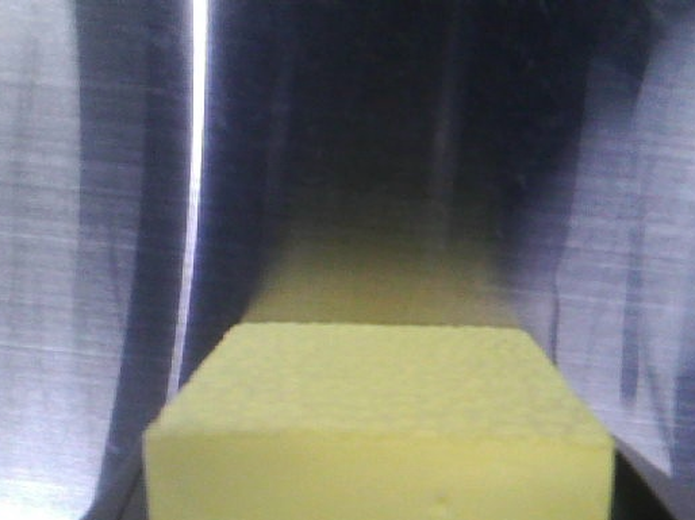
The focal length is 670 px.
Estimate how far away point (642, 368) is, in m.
0.14
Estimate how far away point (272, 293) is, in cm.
13.5
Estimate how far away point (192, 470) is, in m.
0.07
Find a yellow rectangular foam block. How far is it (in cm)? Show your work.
Pixel: (367, 486)
Edges: (148, 486), (610, 486)
Apparent span = 610 − 148 = 462 px
Actual span ≈ 4.8 cm
Depth = focal length × actual span ÷ apparent span = 670 × 4.8 ÷ 462 = 7.0 cm
